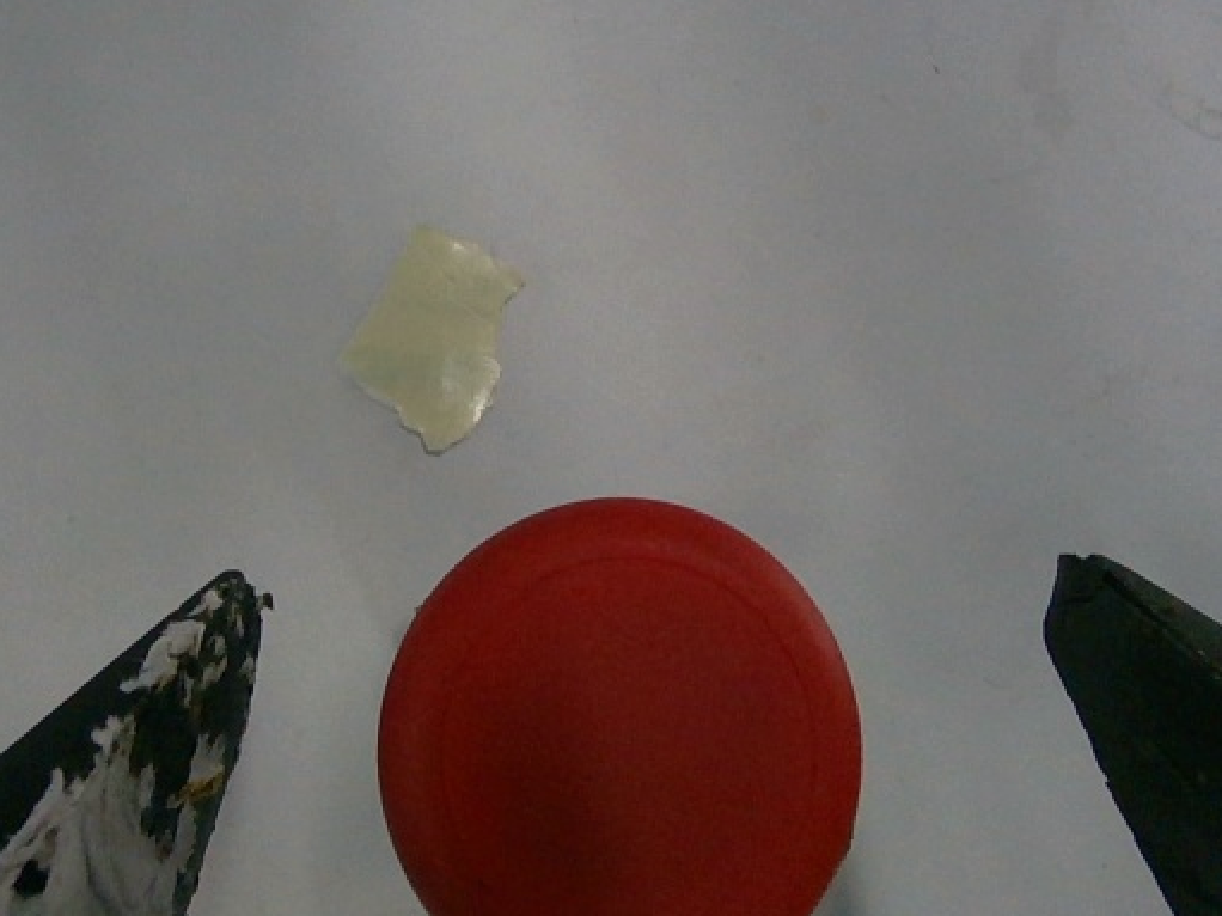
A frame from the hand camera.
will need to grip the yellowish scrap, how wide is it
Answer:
~0.022 meters
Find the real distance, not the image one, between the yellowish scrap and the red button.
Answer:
~0.089 meters
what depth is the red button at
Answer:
~0.073 meters
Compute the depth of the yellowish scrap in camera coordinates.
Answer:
~0.151 meters
